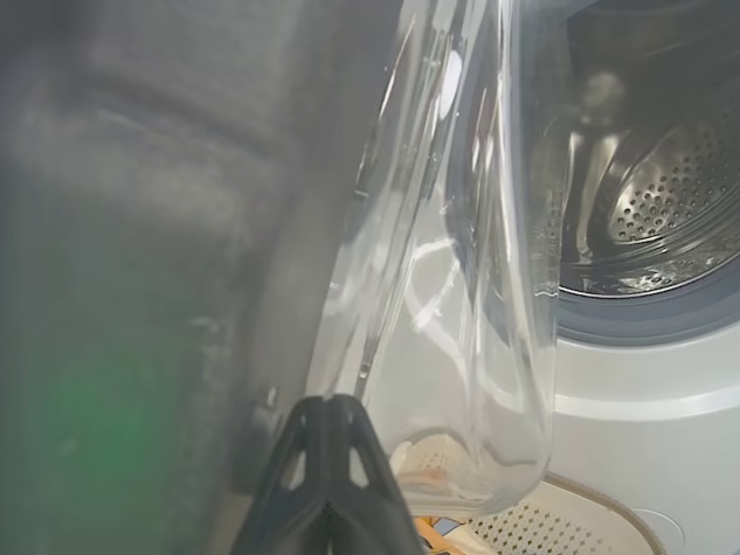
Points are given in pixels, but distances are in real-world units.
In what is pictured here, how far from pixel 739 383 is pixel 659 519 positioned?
189 mm

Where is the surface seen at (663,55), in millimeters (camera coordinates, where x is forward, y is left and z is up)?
(462, -222, 167)

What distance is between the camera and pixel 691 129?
19.12 inches

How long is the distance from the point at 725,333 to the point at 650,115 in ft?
0.707

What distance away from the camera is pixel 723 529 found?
2.014 ft

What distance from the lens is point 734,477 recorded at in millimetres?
580

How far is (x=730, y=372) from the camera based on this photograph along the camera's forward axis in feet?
1.804

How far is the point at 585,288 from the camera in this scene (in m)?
0.559

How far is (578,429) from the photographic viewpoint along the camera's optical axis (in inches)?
23.35

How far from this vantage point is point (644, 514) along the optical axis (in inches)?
24.59

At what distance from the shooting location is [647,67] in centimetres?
47.0

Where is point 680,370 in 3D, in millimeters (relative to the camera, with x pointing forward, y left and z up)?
(561, -303, -92)

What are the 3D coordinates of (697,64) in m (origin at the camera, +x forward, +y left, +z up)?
(0.459, -0.247, 0.160)

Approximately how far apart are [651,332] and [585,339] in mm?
59

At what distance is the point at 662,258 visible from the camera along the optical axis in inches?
21.08
